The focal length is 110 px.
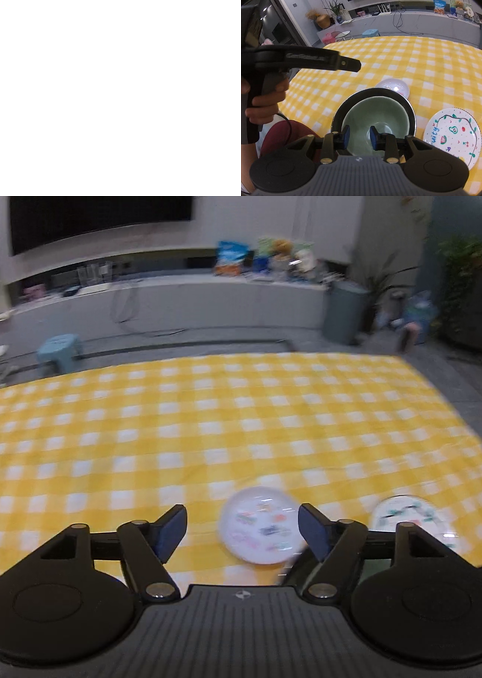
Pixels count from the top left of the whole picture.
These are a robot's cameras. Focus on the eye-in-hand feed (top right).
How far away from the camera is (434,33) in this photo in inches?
42.91

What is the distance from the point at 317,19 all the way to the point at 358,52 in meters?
2.25

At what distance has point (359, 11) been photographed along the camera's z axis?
161.1 centimetres

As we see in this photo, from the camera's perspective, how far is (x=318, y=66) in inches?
3.93

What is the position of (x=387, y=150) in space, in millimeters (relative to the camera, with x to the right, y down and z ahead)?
(18, 31, 66)

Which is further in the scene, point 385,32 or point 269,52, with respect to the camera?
point 385,32

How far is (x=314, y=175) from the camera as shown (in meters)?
0.04

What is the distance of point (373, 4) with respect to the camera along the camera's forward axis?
1.36 m

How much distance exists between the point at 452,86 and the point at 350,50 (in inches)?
18.80

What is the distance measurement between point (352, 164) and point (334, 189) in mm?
19

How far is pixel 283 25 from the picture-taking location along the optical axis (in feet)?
5.75

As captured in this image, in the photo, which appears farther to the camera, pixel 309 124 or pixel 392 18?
pixel 392 18

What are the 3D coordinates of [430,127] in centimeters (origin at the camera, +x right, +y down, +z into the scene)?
(13.6, 5.0, 18.3)

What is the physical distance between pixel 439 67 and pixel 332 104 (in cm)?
36.1

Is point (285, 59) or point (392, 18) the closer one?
point (285, 59)

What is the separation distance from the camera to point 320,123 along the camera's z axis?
12.33 inches

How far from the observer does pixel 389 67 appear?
35.5cm

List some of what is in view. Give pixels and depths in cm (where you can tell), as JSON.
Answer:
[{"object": "pale green bowl", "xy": [376, 118]}, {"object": "small pale dish", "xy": [393, 87]}, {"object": "white plate", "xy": [452, 135], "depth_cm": 15.8}]
